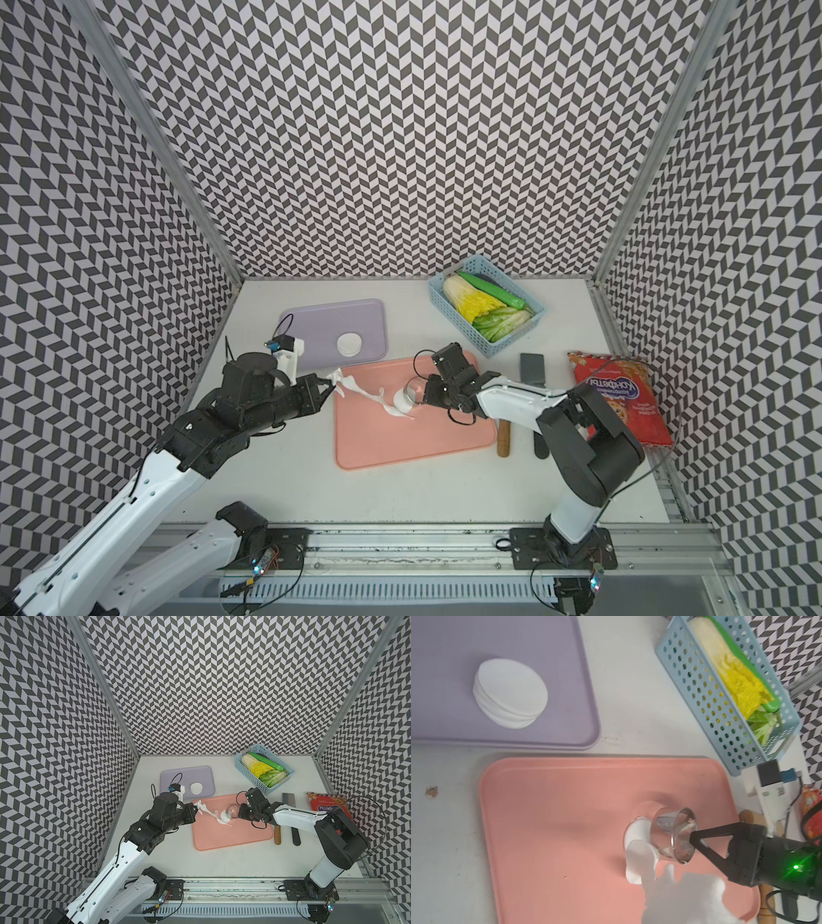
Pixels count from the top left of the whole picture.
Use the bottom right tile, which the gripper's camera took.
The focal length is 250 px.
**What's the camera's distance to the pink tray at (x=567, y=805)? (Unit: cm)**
Approximately 32.4 centimeters.

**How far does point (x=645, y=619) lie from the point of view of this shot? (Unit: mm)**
I'd estimate 536 millimeters.

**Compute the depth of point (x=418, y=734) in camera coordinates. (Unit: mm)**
The camera is 282 millimeters from point (x=418, y=734).

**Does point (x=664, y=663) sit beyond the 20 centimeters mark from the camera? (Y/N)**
Y

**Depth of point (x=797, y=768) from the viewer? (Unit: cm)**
The camera is 66.6 centimeters from point (x=797, y=768).

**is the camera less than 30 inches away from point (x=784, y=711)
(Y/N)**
Y

